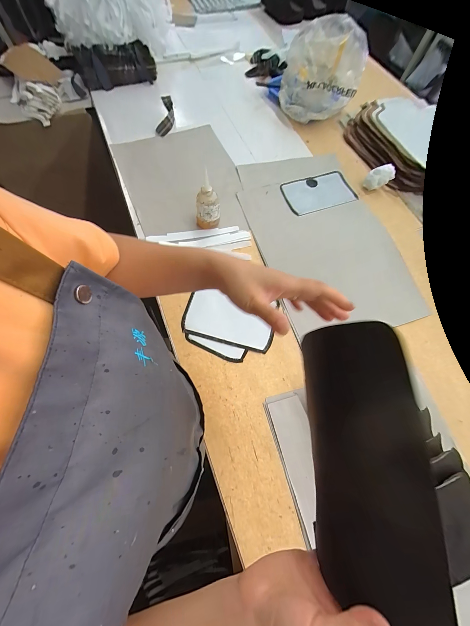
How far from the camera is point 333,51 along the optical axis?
68.7 centimetres

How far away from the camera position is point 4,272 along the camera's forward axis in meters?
0.144

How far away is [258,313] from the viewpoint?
8.85 inches

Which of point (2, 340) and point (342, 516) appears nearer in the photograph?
point (2, 340)

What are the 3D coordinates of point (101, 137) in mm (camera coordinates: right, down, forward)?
(-529, -694, 915)

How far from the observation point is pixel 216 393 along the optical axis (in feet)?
1.670

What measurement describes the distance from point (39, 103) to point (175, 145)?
54.1 cm

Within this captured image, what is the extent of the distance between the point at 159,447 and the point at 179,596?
6.16 inches

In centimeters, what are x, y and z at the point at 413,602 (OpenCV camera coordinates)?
(12.7, 20.5, 16.4)

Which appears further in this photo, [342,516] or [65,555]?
[342,516]

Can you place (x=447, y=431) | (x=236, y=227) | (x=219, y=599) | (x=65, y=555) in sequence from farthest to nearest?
(x=236, y=227) > (x=447, y=431) > (x=219, y=599) > (x=65, y=555)

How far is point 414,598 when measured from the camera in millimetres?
165

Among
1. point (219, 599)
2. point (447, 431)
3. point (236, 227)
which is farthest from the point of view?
point (236, 227)

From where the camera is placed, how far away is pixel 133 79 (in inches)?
34.67

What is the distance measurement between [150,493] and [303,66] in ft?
3.593

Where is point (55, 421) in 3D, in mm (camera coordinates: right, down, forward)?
(-105, 64, 135)

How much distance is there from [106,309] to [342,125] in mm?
1011

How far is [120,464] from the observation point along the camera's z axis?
0.559 ft

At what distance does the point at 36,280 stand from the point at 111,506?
0.162 metres

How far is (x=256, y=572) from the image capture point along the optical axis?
0.699 feet

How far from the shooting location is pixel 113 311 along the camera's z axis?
20.7cm

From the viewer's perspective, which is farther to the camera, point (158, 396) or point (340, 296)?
point (340, 296)

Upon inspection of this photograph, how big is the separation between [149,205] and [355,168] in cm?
68.7
